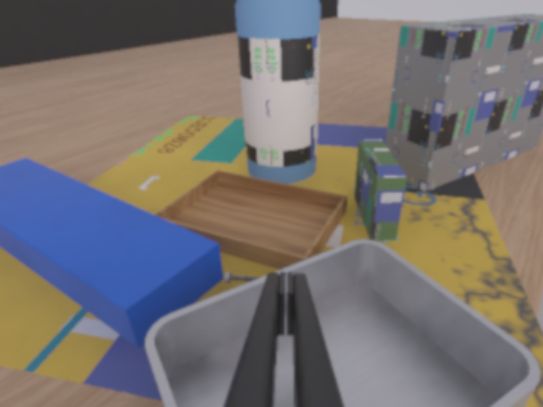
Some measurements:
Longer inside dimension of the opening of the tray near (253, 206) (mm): 103 millimetres
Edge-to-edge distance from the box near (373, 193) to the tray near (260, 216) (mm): 9 millimetres
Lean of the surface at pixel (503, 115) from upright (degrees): 0°
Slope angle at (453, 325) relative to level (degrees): 90°
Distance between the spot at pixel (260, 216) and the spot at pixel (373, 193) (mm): 80 millimetres
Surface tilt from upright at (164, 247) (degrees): 90°
